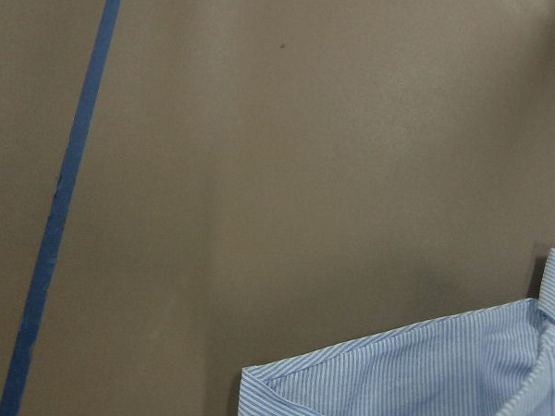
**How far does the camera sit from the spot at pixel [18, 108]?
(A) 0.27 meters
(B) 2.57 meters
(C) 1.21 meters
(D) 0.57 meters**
(A) 0.27 meters

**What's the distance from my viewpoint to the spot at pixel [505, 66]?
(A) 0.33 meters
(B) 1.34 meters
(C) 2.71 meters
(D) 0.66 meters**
(A) 0.33 meters

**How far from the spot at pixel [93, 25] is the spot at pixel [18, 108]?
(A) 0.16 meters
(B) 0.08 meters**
(B) 0.08 meters

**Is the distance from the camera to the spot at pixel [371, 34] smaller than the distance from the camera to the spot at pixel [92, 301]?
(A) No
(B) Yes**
(A) No

